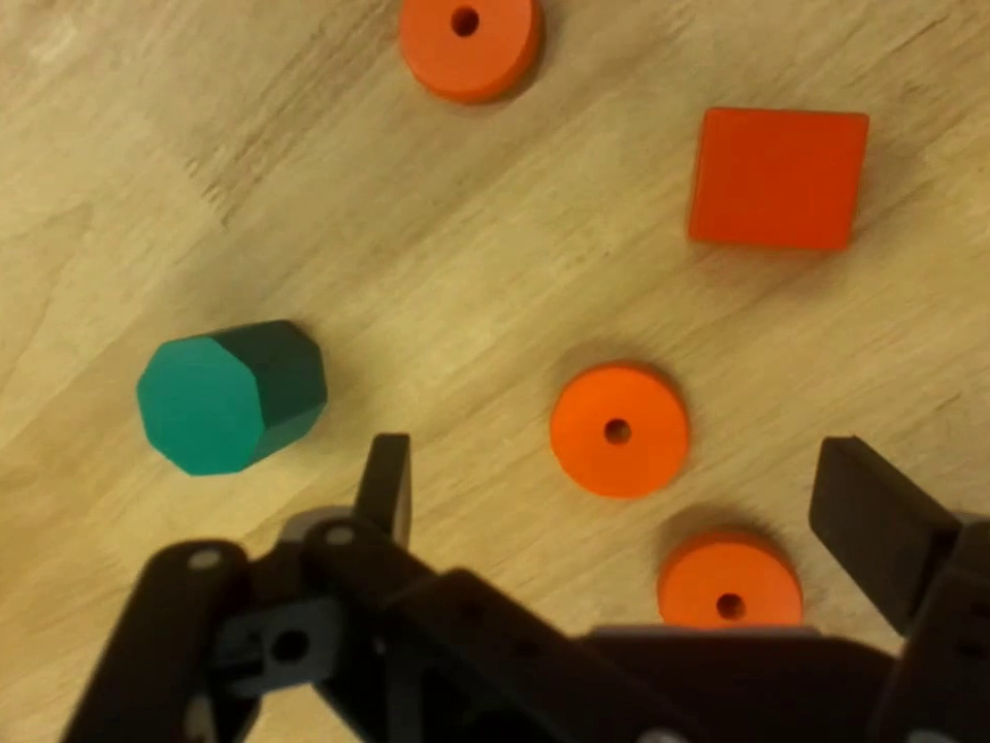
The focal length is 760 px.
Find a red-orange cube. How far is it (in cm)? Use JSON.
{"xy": [778, 180], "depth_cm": 16.1}
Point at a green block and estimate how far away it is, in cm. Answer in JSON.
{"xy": [200, 408], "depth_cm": 20.0}
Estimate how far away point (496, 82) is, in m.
0.194
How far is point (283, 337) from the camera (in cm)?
21.9
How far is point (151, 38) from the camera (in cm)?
22.7
